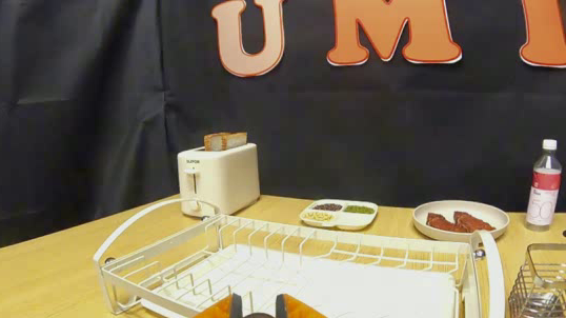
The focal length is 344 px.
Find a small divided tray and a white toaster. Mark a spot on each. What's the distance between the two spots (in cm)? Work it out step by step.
Small divided tray: pixel (339, 214), depth ≈ 70.2 cm
White toaster: pixel (218, 178), depth ≈ 69.9 cm
Offset in the image plane ≈ 26.7 cm
Depth offset = 70.2 - 69.9 = 0.3 cm
Distance = sqrt(offset in the image plane^2 + depth offset^2) = sqrt(26.7^2 + 0.3^2) = 26.7 cm
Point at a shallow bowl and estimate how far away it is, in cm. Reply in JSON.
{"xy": [460, 219], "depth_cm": 58.4}
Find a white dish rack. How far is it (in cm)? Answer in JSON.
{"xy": [309, 280], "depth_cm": 43.2}
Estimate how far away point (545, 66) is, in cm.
56.5
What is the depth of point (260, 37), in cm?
97.6
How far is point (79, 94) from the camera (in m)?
0.978
